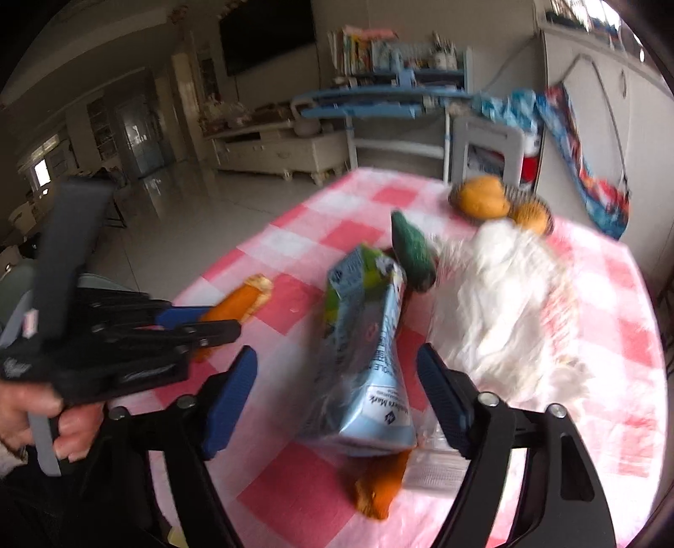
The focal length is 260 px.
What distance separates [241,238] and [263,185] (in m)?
0.71

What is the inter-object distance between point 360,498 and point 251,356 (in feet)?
0.32

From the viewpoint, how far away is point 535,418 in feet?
0.19

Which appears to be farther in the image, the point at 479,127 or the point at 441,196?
the point at 479,127

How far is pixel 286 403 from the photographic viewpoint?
0.515 ft

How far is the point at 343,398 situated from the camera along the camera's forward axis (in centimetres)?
10.5

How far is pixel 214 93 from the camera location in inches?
81.92

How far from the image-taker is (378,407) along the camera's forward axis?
0.327 ft

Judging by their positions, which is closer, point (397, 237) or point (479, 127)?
point (397, 237)

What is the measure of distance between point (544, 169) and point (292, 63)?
1.78m

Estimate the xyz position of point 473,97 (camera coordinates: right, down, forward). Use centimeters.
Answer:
(61.1, -83.2, 81.9)

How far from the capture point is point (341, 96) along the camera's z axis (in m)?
0.97

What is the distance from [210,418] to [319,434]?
0.05 meters

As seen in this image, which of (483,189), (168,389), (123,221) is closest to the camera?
(168,389)

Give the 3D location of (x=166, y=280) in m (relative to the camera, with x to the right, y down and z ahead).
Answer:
(-0.828, -0.013, 1.060)

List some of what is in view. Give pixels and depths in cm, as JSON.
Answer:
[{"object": "carton", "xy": [370, 349], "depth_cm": 11.8}]

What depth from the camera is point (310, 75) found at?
4.556 ft

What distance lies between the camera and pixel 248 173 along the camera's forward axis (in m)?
2.01
